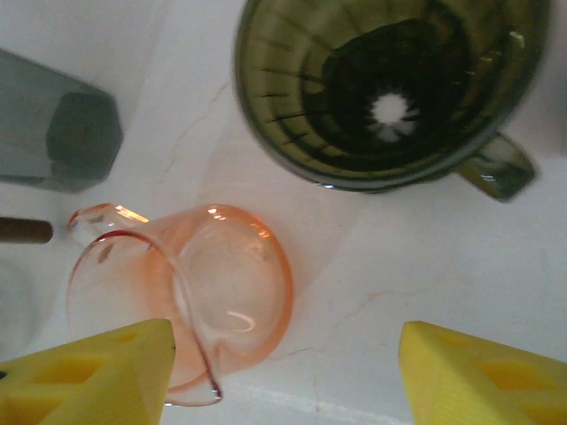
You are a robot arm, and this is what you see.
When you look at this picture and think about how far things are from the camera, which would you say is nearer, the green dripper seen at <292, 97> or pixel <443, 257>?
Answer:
green dripper seen at <292, 97>
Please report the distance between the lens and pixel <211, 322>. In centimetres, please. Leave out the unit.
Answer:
23.4
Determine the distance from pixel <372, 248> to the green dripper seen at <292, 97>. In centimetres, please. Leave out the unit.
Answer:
9.4
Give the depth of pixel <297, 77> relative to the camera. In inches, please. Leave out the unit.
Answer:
6.2
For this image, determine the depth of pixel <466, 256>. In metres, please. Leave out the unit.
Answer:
0.177
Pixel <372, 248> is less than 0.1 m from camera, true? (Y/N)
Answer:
N
